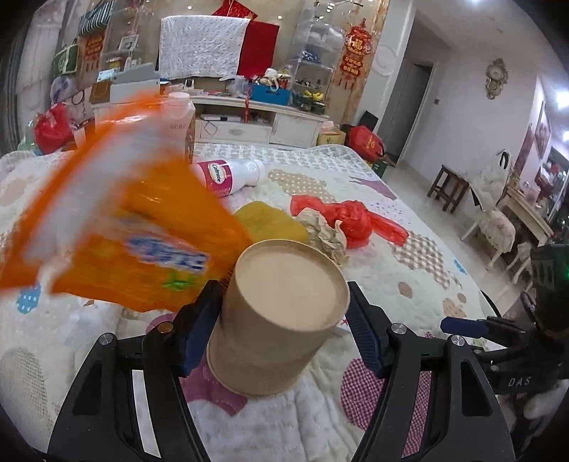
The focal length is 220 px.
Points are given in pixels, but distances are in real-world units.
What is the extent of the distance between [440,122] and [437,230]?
74.52 inches

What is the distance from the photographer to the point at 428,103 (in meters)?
2.390

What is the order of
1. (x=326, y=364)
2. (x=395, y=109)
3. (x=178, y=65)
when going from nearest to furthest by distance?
(x=326, y=364) → (x=178, y=65) → (x=395, y=109)

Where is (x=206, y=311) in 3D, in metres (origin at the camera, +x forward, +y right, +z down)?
(0.087, -0.033, 0.034)

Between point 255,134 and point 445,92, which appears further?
point 445,92

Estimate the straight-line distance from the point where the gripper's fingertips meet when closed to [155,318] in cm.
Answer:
10.1

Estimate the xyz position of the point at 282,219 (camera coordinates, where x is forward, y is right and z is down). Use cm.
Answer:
(18.7, 0.1, -1.1)

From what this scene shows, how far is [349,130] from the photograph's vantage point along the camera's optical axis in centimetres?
180.2

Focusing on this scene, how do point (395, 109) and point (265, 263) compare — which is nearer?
point (265, 263)

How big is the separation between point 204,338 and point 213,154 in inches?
14.81

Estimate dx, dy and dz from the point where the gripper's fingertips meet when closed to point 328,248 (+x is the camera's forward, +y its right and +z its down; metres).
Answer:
(0.061, 0.041, -0.021)

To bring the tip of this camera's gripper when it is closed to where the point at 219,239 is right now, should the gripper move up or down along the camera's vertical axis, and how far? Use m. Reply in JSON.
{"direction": "up", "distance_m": 0.032}

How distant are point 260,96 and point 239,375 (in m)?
1.692

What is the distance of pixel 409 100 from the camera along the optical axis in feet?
9.579

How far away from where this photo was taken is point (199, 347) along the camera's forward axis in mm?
75

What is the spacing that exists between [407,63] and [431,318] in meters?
4.523

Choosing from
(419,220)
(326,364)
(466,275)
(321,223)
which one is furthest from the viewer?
(419,220)

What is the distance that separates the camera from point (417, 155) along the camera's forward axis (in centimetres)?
278.5

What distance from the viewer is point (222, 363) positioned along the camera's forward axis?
4.21 inches

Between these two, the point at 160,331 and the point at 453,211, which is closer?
the point at 160,331

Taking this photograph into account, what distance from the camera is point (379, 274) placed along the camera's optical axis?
233mm

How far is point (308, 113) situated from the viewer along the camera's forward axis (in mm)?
1509

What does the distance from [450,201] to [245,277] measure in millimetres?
2917

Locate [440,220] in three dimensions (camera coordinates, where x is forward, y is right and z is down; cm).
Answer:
(186.4, 167.2, -13.2)

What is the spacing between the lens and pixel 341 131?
1.776 m

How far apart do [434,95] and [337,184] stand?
3510 millimetres

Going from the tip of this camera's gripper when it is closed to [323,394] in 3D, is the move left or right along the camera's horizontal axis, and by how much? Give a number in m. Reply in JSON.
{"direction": "right", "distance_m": 0.030}
